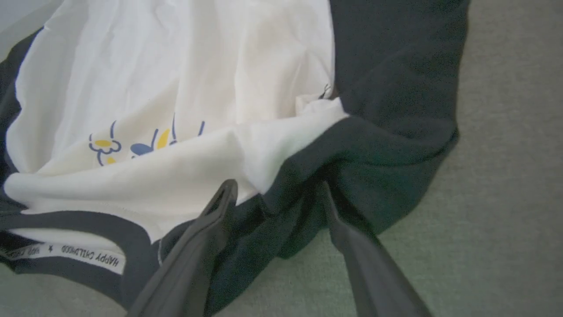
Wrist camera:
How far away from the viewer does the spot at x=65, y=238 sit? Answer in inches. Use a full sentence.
Seen from the camera, the spot at x=65, y=238 lies at a depth of 4.8 inches.
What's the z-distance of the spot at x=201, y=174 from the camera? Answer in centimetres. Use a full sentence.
From the lens, the spot at x=201, y=174 is about 10.1 centimetres away.
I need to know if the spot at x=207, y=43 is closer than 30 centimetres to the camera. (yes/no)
Yes.
